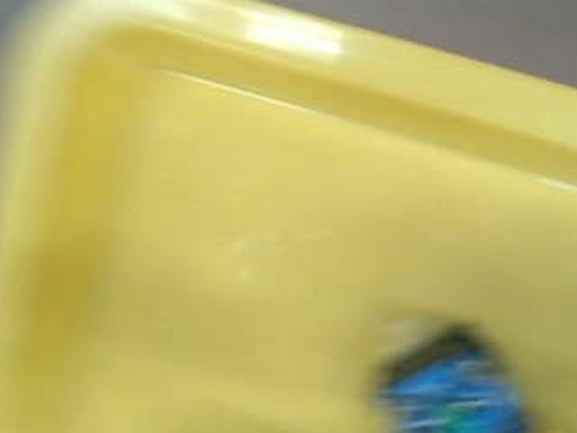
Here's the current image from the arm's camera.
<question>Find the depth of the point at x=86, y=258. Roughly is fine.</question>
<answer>Approx. 229 mm</answer>
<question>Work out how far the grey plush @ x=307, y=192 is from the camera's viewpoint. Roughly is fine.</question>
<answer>Can't see any grey plush</answer>
